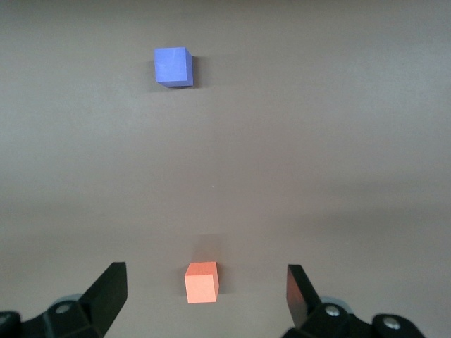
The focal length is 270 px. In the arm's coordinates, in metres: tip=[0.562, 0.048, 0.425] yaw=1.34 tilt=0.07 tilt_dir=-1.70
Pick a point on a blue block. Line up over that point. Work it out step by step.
Blue block: at (173, 61)
Spot straight below the gripper: (235, 173)
Gap right in the picture ~ -0.109 m
Gap up in the picture ~ 0.218 m
Picture right, in the arm's axes = (cos(yaw), sin(yaw)) = (cos(1.34), sin(1.34)) = (0.229, 0.973)
Picture up, in the arm's axes = (-sin(yaw), cos(yaw)) = (-0.973, 0.229)
Move = gap right * picture right + gap up * picture up = -0.109 * (0.229, 0.973) + 0.218 * (-0.973, 0.229) = (-0.237, -0.056) m
New position = tip + move = (0.562, 0.048) + (-0.237, -0.056) = (0.325, -0.008) m
Length of the move = sqrt((-0.237)**2 + (-0.056)**2) = 0.244 m
Already lined up (within 0.02 m)? 0.244 >= 0.02, so no
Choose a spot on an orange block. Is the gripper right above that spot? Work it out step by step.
Orange block: at (201, 276)
Spot straight below the gripper: (235, 173)
Gap right in the picture ~ -0.072 m
Gap up in the picture ~ -0.209 m
Picture right, in the arm's axes = (cos(yaw), sin(yaw)) = (cos(1.34), sin(1.34)) = (0.229, 0.973)
Picture up, in the arm's axes = (-sin(yaw), cos(yaw)) = (-0.973, 0.229)
Move = gap right * picture right + gap up * picture up = -0.072 * (0.229, 0.973) + (-0.209) * (-0.973, 0.229) = (0.187, -0.118) m
New position = tip + move = (0.562, 0.048) + (0.187, -0.118) = (0.749, -0.070) m
Length of the move = sqrt(0.187**2 + (-0.118)**2) = 0.221 m
Lined up (within 0.02 m)? 0.221 >= 0.02, so no
